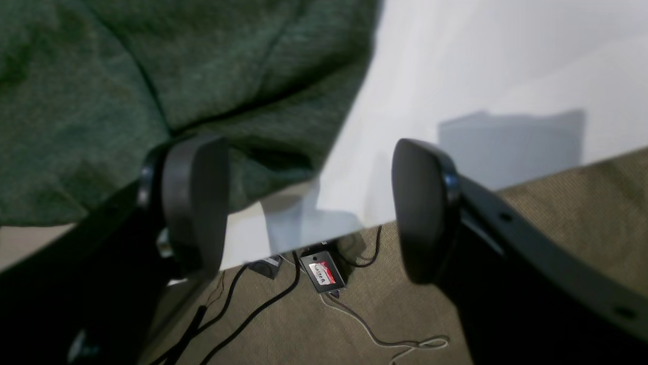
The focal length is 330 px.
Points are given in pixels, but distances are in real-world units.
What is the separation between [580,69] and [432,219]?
7.4 centimetres

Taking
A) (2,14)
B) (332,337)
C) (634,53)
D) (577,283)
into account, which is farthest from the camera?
(332,337)

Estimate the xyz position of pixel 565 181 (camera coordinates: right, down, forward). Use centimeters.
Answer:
(55.5, -0.1, 79.4)

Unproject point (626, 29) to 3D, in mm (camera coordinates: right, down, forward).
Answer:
(90, -46, 104)

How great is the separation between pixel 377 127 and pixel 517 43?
51mm

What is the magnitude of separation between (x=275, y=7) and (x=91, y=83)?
0.285 ft

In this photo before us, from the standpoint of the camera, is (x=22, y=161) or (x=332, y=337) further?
(x=332, y=337)

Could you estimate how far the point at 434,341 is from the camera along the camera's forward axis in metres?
1.017

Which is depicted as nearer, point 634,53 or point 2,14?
point 634,53

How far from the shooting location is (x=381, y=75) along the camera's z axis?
0.120 meters

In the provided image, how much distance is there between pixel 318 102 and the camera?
12.5 centimetres

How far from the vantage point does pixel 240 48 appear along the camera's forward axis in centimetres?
12.2

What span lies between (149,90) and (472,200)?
12.8 centimetres

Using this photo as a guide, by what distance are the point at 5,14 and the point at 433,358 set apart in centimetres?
119.8

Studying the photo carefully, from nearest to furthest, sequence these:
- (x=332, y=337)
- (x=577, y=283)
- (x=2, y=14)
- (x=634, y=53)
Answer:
1. (x=577, y=283)
2. (x=634, y=53)
3. (x=2, y=14)
4. (x=332, y=337)

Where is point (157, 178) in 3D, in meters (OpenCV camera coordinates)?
(-0.040, -0.001, 0.078)

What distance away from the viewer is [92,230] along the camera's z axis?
67 millimetres

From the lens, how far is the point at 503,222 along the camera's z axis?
0.073m

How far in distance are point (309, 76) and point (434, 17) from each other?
45 mm

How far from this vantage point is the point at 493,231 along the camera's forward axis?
7.1 centimetres

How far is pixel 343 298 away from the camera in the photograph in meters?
1.019

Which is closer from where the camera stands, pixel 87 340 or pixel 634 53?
pixel 87 340

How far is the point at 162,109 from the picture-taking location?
0.137 meters
